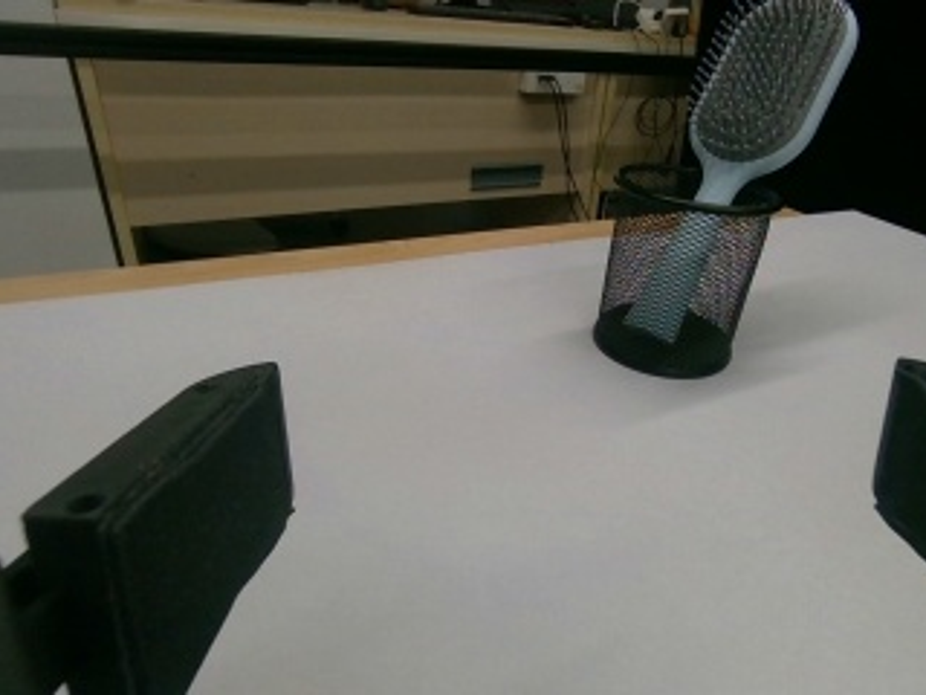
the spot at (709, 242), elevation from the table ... 7.9 cm.
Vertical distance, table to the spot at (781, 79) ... 15.2 cm.
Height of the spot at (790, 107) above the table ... 13.8 cm.
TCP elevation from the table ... 11.6 cm.
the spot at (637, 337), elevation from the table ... 1.8 cm.
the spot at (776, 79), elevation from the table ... 15.1 cm.
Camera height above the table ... 17.6 cm.
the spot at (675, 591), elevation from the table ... 0.0 cm.
